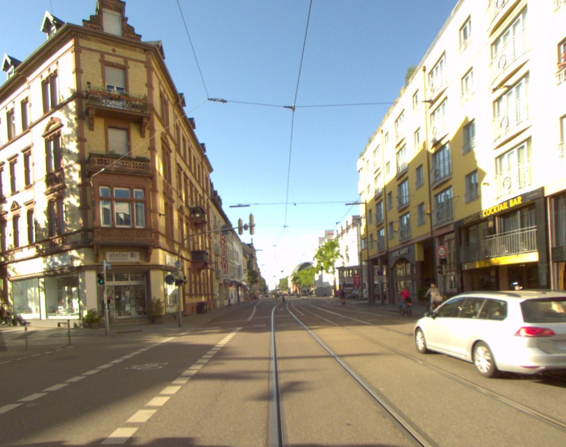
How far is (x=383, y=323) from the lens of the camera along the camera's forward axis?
18.0 metres

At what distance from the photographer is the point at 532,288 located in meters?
20.0

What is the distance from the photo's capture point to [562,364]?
4.52m

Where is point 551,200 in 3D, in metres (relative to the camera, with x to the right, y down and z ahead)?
(10.57, -0.78, 15.96)

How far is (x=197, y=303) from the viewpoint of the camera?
32310 millimetres

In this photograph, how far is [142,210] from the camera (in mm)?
22268

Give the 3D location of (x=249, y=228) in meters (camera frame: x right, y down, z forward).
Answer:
(-1.95, 0.40, 21.43)

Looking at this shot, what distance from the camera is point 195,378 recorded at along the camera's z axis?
7194 millimetres

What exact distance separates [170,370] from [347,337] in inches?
272

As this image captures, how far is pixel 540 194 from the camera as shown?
1621 cm

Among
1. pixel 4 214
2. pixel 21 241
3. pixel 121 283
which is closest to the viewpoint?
pixel 121 283

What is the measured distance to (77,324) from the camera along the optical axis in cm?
2018

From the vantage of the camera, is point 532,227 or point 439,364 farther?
point 532,227

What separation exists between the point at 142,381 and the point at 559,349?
271 inches

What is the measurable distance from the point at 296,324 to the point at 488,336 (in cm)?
1355

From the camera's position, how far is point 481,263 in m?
19.5

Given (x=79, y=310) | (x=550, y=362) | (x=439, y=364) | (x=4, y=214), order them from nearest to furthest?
(x=550, y=362), (x=439, y=364), (x=79, y=310), (x=4, y=214)

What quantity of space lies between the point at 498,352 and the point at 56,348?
597 inches

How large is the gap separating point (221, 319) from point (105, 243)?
10.7 metres

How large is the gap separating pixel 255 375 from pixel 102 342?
1075 cm

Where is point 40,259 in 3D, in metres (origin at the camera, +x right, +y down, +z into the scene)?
(-15.32, 2.26, 23.10)

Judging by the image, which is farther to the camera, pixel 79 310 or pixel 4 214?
pixel 4 214
